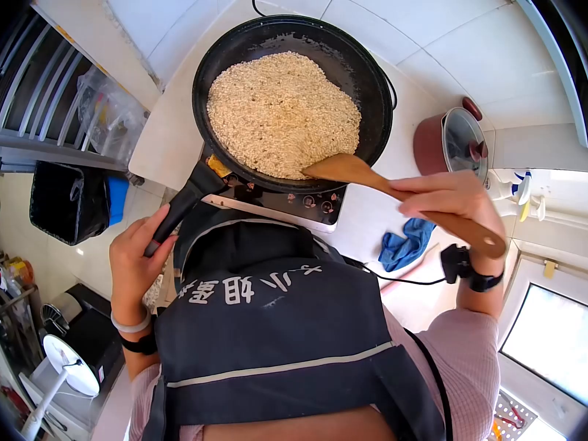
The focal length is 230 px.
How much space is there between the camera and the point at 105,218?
0.844m

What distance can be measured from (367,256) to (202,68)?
1.767 ft

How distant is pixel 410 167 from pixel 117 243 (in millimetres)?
748

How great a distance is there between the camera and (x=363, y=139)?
1.250 ft

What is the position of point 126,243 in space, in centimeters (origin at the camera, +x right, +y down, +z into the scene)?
(-20.0, 2.5, 21.5)

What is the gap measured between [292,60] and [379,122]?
0.207 metres

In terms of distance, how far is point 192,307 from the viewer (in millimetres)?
224

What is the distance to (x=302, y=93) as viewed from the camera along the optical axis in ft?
1.168

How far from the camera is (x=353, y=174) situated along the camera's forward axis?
28.6 cm

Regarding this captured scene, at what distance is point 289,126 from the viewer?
0.365 meters

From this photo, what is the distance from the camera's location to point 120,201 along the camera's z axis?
3.449 feet

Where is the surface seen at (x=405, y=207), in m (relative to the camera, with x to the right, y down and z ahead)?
(0.112, -0.013, 0.207)

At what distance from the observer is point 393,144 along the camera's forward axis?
2.145 ft

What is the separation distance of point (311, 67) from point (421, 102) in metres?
0.432

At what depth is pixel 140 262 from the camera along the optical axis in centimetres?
22.5

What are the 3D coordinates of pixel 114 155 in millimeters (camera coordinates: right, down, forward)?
(-830, -308, 767)
